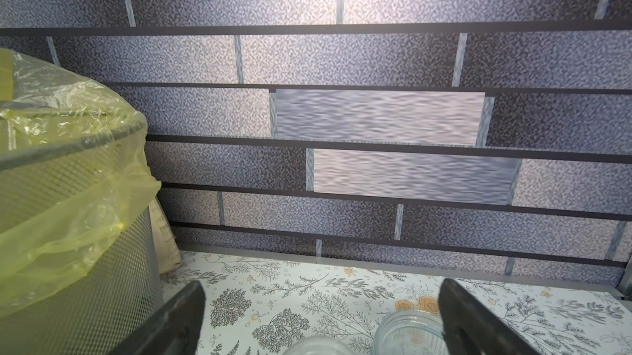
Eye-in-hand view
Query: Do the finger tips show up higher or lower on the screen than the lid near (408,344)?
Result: Higher
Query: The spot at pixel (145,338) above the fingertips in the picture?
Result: No
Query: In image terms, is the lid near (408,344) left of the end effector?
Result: No
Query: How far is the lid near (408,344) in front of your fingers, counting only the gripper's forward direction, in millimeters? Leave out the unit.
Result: 45
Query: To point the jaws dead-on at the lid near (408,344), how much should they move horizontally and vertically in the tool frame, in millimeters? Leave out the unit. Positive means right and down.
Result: [70, 120]
